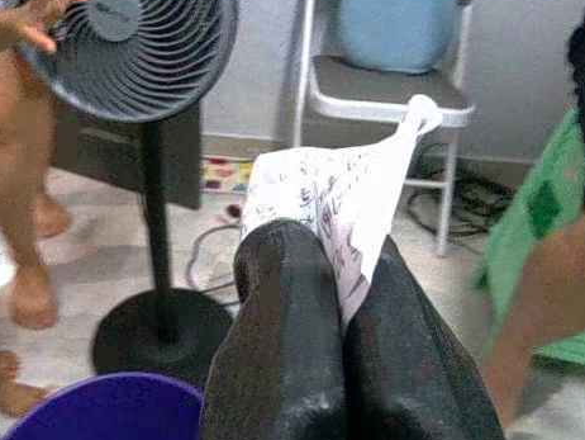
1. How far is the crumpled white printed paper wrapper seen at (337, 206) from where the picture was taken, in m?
0.083
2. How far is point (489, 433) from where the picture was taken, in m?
0.061
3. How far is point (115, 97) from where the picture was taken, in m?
0.593
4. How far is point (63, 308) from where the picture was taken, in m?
1.081
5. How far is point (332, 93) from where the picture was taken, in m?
1.139
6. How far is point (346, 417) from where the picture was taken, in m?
0.062
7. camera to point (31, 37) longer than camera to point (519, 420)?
no
